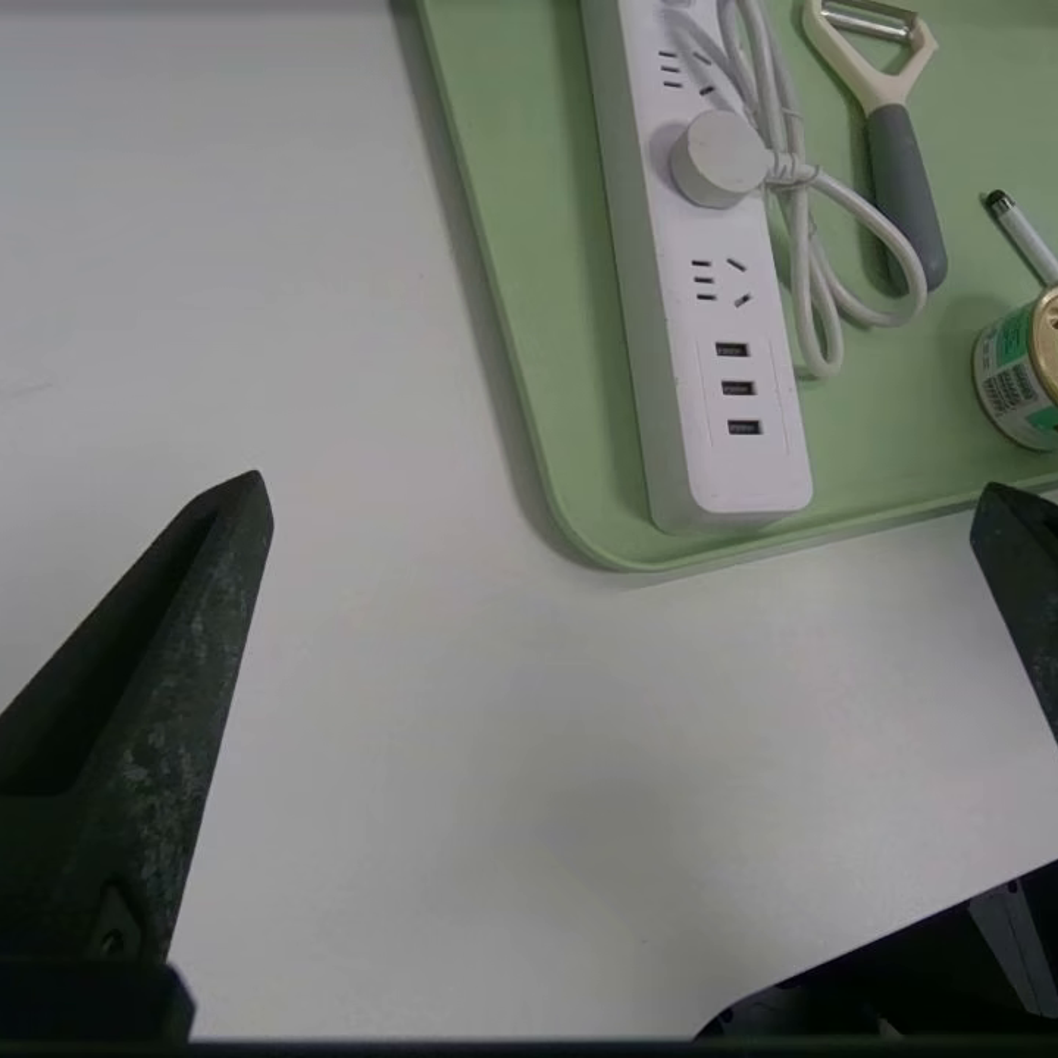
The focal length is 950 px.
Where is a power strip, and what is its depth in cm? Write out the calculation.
Location: (700, 291)
Endpoints: (619, 270), (771, 249)
Size in the image = sqrt((771 - 619)^2 + (270 - 249)^2) = 153 px
Actual size: about 5.4 cm
Depth = focal length * actual size / size in the image = 950 * 5.4 / 153 = 33.5 cm
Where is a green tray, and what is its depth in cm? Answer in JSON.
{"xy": [1039, 119], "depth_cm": 45.6}
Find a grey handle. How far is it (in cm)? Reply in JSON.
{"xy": [902, 185], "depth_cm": 38.8}
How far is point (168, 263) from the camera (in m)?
0.297
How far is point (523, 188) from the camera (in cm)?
34.5
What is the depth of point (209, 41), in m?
0.319
